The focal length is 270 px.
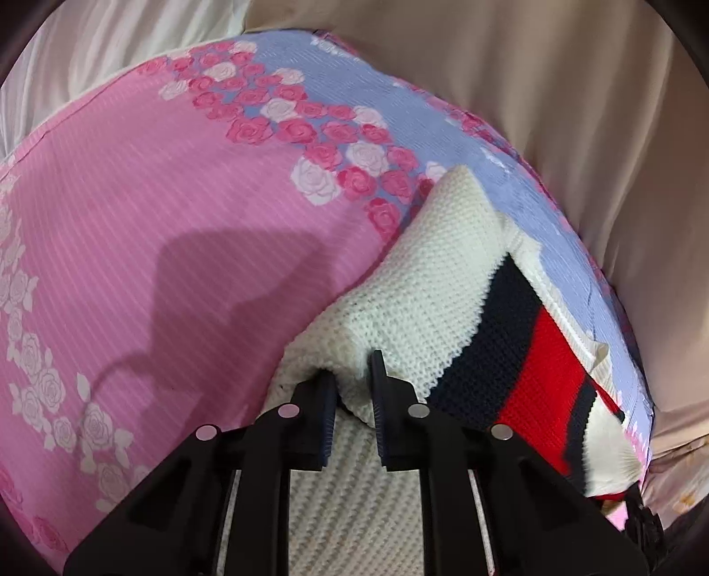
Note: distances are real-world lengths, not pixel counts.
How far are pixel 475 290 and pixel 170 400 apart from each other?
0.179 m

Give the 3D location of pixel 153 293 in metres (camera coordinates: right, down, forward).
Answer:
(-0.104, 0.004, 0.113)

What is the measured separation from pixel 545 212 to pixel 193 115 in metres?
0.447

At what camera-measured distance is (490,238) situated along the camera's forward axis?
0.180 metres

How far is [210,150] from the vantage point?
156mm

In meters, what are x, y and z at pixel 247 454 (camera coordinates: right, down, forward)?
(-0.028, 0.045, 0.059)

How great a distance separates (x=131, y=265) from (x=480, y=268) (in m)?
0.211

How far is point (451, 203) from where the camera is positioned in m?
0.164

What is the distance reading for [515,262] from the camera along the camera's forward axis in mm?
195

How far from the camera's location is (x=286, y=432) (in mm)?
70

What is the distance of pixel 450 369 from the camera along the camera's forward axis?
133 mm

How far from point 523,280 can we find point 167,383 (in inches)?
9.51

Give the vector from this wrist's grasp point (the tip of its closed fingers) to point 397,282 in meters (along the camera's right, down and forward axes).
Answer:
(0.021, -0.037, 0.003)

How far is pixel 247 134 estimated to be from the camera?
6.77 inches

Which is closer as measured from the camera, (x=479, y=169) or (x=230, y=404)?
(x=230, y=404)

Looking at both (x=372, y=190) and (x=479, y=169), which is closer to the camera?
(x=372, y=190)

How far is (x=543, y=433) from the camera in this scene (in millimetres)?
140

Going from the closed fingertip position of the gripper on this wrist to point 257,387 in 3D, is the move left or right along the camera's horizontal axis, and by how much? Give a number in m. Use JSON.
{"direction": "left", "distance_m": 0.046}

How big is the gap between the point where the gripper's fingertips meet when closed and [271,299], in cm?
5.2

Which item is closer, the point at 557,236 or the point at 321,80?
the point at 321,80

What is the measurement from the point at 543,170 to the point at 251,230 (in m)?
0.481

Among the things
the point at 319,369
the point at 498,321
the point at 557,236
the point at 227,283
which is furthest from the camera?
the point at 557,236

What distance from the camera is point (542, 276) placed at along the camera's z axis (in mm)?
230

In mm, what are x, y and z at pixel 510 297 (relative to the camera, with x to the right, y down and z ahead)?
(108, 8, 168)

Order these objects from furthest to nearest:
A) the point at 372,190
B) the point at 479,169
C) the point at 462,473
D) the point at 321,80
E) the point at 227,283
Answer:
the point at 479,169 > the point at 321,80 > the point at 372,190 > the point at 227,283 > the point at 462,473

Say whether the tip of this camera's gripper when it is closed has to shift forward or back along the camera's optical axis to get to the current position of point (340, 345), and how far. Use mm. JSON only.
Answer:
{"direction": "back", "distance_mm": 24}

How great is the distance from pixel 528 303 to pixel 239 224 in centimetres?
20.3
